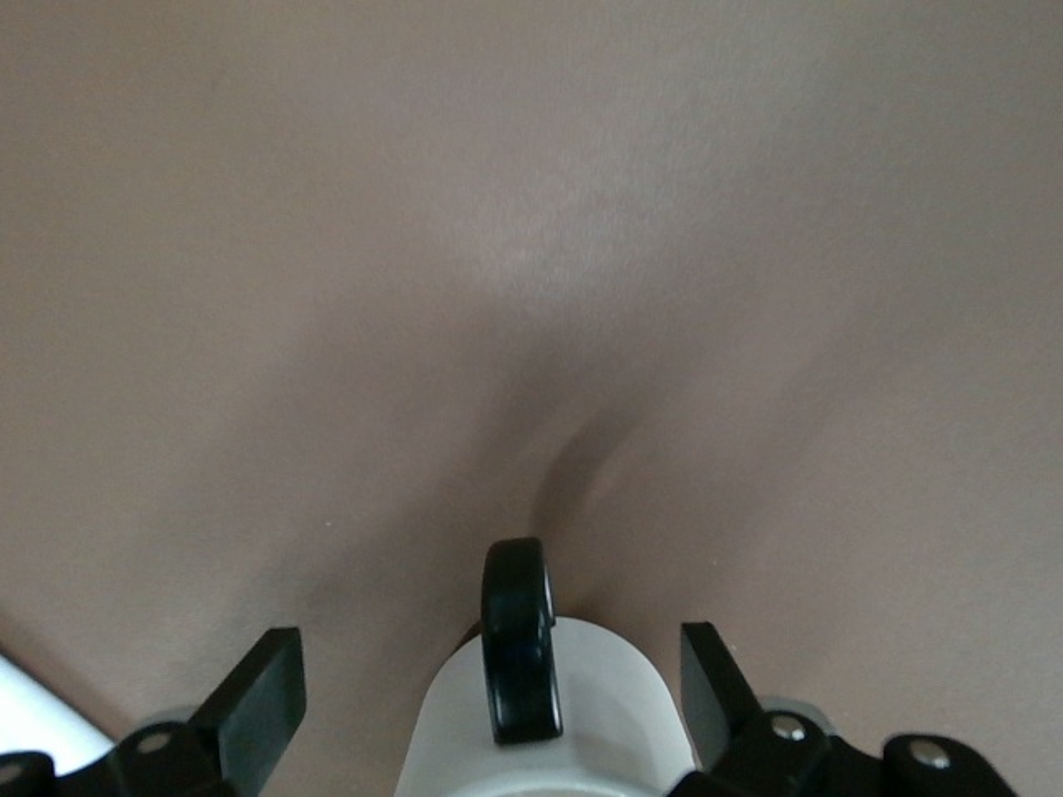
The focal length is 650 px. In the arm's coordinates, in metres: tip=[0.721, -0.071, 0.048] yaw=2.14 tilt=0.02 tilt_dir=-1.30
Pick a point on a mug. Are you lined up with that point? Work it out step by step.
Mug: pixel (582, 733)
Where the gripper would land: (493, 635)
Offset right in the image ≈ 0.022 m
Offset up in the image ≈ -0.020 m
Image right, in the arm's axes = (cos(yaw), sin(yaw)) = (cos(2.14), sin(2.14)) = (-0.539, 0.842)
Image up, in the arm's axes = (-sin(yaw), cos(yaw)) = (-0.842, -0.539)
Move = offset right × image right + offset up × image up = 0.022 × (-0.539, 0.842) + (-0.020) × (-0.842, -0.539) = (0.005, 0.029) m
Goal = tip + move = (0.721, -0.071) + (0.005, 0.029) = (0.726, -0.042) m
Length of the move = √(0.005² + 0.029²) = 0.029 m
Lined up (within 0.02 m)? 0.029 ≥ 0.02, so no
